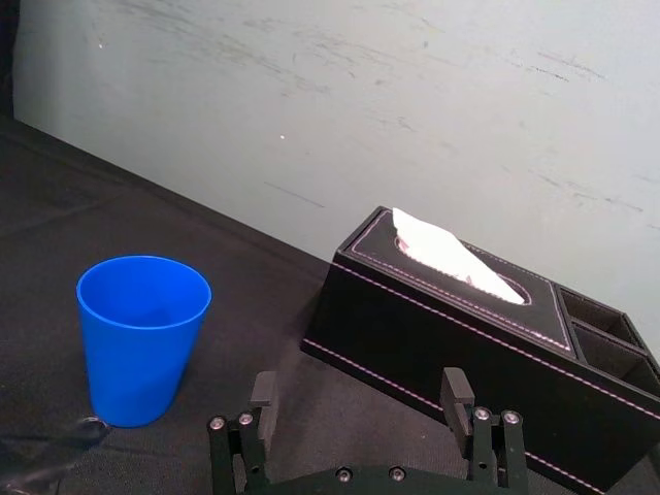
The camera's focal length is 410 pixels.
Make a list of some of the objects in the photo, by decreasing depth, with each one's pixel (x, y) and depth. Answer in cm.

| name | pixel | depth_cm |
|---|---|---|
| white tissue | [429, 244] | 31.5 |
| black leather tissue box | [583, 381] | 25.5 |
| blue plastic cup | [141, 317] | 24.6 |

